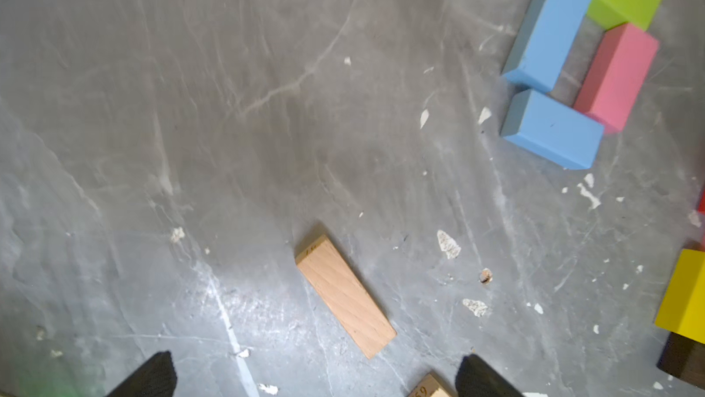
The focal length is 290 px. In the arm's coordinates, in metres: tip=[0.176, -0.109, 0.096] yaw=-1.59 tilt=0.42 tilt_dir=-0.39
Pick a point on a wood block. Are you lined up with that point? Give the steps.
Wood block: at (321, 262)
Where the gripper would land: (286, 276)
Error right in the image ~ 0.020 m
Error up in the image ~ 0.011 m
Image right, in the arm's axes = (cos(yaw), sin(yaw)) = (cos(-1.59), sin(-1.59)) = (-0.019, -1.000)
Image up, in the arm's axes = (-sin(yaw), cos(yaw)) = (1.000, -0.019)
Move = error right * image right + error up * image up = 0.020 * (-0.019, -1.000) + 0.011 * (1.000, -0.019) = (0.011, -0.020) m
Target = tip + move = (0.176, -0.109) + (0.011, -0.020) = (0.187, -0.129) m
Length of the move = sqrt(0.011**2 + (-0.020)**2) = 0.023 m
Lined up (within 0.02 m)? 0.023 >= 0.02, so no
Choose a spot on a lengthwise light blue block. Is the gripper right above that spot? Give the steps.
Lengthwise light blue block: at (559, 4)
Where the gripper would land: (286, 276)
Error right in the image ~ 0.173 m
Error up in the image ~ 0.160 m
Image right, in the arm's axes = (cos(yaw), sin(yaw)) = (cos(-1.59), sin(-1.59)) = (-0.019, -1.000)
Image up, in the arm's axes = (-sin(yaw), cos(yaw)) = (1.000, -0.019)
Move = error right * image right + error up * image up = 0.173 * (-0.019, -1.000) + 0.160 * (1.000, -0.019) = (0.157, -0.176) m
Target = tip + move = (0.176, -0.109) + (0.157, -0.176) = (0.333, -0.285) m
Length of the move = sqrt(0.157**2 + (-0.176)**2) = 0.236 m
Lined up (within 0.02 m)? 0.236 >= 0.02, so no
